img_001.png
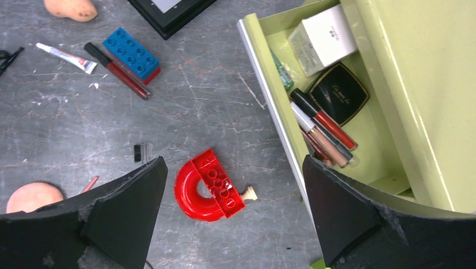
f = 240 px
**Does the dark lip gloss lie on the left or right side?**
left

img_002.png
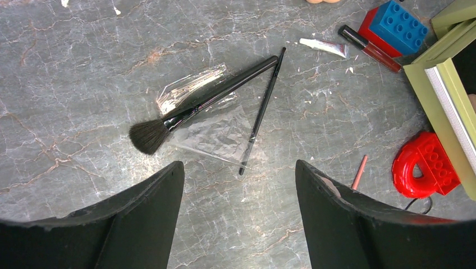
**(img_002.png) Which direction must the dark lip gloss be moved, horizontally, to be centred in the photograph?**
left

